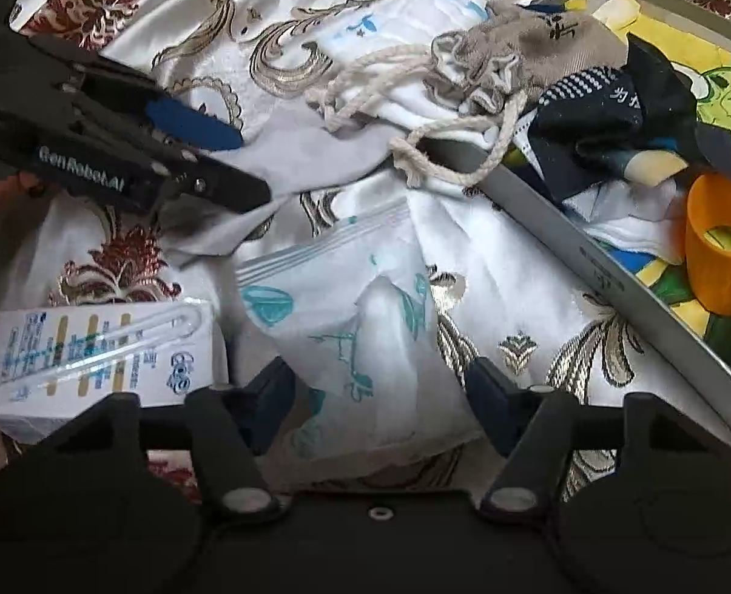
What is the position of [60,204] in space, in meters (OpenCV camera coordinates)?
(-0.162, -0.046, 0.197)

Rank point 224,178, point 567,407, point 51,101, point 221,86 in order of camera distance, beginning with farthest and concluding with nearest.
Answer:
point 221,86
point 224,178
point 51,101
point 567,407

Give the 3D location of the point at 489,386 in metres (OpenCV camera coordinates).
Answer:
(0.031, 0.023, 0.110)

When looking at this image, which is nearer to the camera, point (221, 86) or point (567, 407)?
point (567, 407)

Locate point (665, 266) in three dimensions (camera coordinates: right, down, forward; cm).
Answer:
(12.3, -1.1, 15.6)

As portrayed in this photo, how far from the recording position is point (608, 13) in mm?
256

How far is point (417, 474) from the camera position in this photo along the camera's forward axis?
0.133 metres

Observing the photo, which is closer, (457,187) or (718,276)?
(718,276)

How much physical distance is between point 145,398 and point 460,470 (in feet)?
0.355

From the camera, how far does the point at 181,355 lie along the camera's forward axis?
0.501 ft

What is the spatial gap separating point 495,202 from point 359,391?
0.357 feet

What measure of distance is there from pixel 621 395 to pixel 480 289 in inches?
2.62

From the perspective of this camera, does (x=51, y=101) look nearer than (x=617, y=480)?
No

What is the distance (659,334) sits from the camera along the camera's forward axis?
135 mm

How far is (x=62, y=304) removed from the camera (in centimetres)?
18.5

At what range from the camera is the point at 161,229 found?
20.4 cm

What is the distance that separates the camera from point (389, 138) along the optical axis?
0.204m

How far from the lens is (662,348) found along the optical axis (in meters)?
0.135

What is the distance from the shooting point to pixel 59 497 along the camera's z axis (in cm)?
5.0

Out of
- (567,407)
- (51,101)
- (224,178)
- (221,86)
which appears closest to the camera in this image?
(567,407)

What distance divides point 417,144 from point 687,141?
0.395 ft

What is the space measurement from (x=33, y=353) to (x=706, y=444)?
0.211 m

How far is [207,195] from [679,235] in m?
0.191
